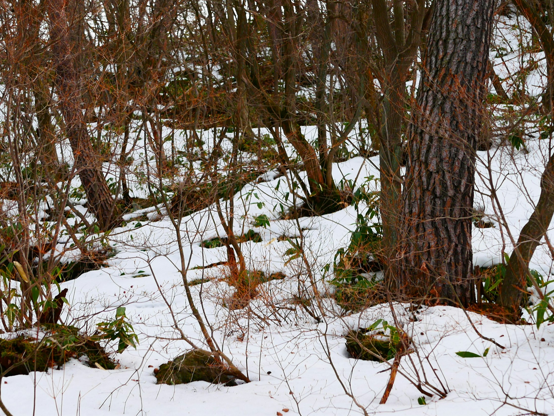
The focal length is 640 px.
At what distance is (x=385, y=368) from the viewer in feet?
13.7

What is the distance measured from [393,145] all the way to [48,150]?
341 centimetres

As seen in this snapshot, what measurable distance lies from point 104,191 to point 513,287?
5821mm

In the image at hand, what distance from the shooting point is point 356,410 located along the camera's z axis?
3539 mm

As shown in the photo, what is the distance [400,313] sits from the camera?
483 centimetres

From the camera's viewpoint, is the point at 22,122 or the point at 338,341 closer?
the point at 338,341

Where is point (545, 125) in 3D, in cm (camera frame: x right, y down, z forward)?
(279, -84, 686)

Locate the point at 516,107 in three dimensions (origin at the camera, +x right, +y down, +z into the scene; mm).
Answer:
(3064, -1270, 8466)

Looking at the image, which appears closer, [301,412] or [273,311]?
[301,412]

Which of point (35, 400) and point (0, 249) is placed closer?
point (35, 400)

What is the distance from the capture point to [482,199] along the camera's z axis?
6625mm

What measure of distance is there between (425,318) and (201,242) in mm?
2141

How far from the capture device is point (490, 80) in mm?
6904

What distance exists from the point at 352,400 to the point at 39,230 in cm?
330

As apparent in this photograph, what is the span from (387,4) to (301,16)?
3234 millimetres

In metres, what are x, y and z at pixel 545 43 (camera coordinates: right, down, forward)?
(2.11, -1.28, 5.26)

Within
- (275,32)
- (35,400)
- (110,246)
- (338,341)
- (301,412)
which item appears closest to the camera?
(35,400)

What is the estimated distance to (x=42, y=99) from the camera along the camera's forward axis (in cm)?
615

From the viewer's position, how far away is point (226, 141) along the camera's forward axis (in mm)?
10823

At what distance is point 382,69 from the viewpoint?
285 inches

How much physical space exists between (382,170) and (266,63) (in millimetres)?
4506

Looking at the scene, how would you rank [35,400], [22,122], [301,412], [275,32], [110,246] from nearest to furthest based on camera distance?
1. [35,400]
2. [301,412]
3. [22,122]
4. [110,246]
5. [275,32]

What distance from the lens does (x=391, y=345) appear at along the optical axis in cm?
418
